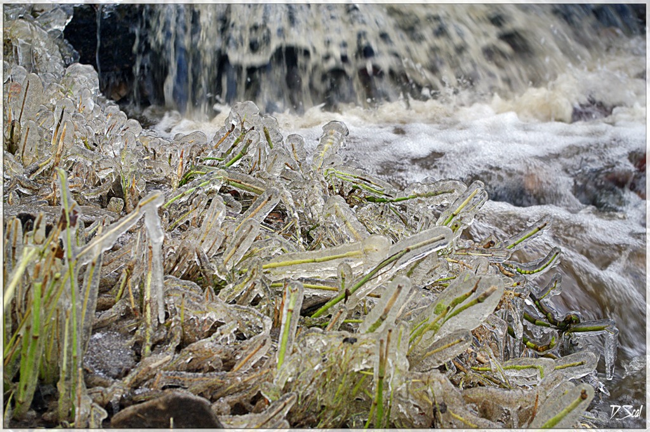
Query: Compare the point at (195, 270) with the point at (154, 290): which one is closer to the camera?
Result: That would be the point at (154, 290).
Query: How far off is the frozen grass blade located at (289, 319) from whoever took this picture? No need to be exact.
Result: I'd estimate 0.77 m.
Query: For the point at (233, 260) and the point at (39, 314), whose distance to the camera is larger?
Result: I think the point at (233, 260).
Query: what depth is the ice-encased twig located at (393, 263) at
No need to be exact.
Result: I'd say 0.82 m.
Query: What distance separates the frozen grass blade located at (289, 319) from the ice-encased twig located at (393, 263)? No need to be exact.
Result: approx 0.12 m
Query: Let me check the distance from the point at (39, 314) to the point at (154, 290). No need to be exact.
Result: Somewhere around 0.10 m.
